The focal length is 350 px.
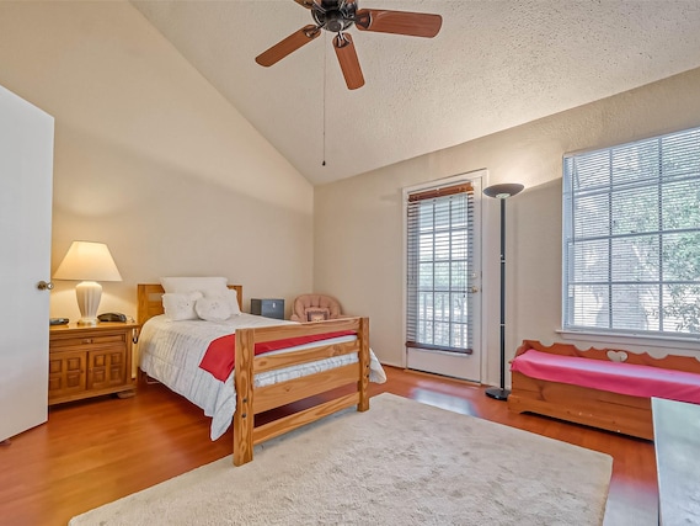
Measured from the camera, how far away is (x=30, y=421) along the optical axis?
2.28 m

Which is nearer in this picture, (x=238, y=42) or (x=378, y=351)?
(x=238, y=42)

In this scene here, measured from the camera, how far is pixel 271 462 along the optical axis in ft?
6.37

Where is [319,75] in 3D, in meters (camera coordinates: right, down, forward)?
(-0.33, -1.97, 3.63)

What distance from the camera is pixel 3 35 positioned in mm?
2734

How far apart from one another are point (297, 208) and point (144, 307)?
2512 mm

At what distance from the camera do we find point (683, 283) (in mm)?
2725

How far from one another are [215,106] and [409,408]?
13.3ft

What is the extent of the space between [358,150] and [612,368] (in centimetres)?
335

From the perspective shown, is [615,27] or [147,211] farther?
[147,211]

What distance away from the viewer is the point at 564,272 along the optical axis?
3.24 metres

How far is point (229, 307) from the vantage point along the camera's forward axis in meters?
3.59

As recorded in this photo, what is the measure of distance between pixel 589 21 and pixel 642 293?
2.09m

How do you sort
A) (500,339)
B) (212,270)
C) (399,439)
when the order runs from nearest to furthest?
1. (399,439)
2. (500,339)
3. (212,270)

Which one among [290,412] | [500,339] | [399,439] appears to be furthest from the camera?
[500,339]

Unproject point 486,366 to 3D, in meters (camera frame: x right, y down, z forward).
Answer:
(1.40, 1.07, 3.64)

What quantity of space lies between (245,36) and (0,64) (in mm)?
2071

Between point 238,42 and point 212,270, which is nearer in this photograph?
point 238,42

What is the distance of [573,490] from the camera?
1.79 m

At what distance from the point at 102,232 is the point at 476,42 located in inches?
149

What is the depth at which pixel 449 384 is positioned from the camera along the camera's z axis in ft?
12.0

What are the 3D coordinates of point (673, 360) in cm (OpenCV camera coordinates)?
(241, 73, 271)

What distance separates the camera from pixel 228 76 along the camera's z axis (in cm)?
399
